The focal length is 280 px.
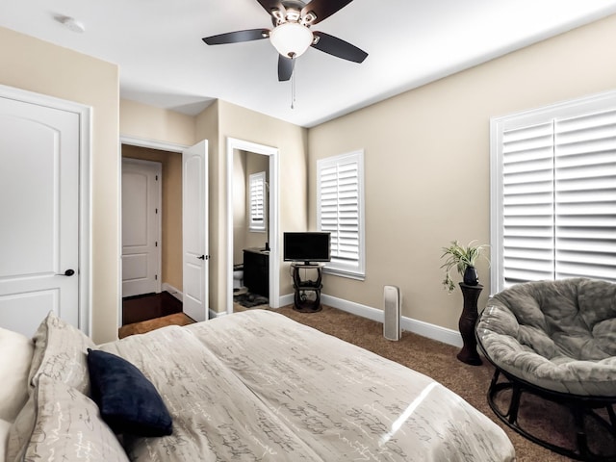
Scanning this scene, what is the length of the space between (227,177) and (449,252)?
276 centimetres

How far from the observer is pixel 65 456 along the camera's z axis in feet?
2.07

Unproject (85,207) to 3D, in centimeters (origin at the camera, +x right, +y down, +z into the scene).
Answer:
(-199, -21, 250)

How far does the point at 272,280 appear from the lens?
4297 millimetres

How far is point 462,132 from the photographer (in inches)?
114

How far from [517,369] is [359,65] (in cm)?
279

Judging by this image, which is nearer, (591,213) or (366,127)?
(591,213)

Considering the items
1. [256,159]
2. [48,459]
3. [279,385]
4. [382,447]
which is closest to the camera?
[48,459]

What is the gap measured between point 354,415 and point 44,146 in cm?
301

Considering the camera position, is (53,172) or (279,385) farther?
(53,172)

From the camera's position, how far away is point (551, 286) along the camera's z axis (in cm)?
219

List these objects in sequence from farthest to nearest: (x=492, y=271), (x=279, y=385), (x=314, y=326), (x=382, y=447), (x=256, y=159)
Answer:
(x=256, y=159)
(x=314, y=326)
(x=492, y=271)
(x=279, y=385)
(x=382, y=447)

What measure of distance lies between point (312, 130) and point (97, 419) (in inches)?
174

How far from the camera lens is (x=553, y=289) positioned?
7.12 ft

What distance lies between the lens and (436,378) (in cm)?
239

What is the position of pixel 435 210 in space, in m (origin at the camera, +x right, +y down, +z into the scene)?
(1.41, -0.23, 3.10)

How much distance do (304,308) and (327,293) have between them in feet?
1.49

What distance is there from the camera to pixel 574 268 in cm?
226

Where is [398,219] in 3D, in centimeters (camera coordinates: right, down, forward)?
(112, -14, 345)

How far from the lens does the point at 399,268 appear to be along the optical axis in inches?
136

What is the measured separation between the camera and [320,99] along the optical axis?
11.6 feet

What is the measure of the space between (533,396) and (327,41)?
2.99m

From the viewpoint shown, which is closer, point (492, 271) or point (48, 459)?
point (48, 459)
